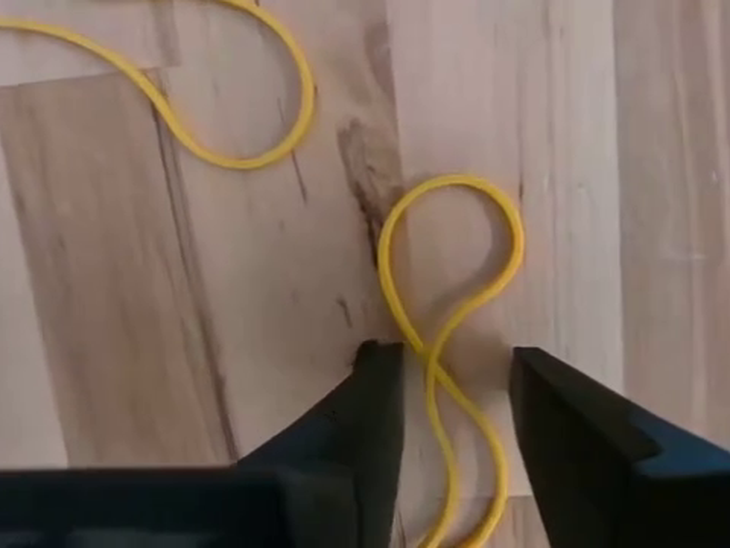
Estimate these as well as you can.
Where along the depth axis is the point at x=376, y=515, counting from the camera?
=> 7.2 centimeters
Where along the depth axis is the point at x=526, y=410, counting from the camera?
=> 8.9 centimeters
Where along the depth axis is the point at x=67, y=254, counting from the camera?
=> 10.6 centimeters
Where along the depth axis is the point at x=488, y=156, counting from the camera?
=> 8.9 centimeters
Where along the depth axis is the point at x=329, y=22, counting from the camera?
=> 8.9 centimeters
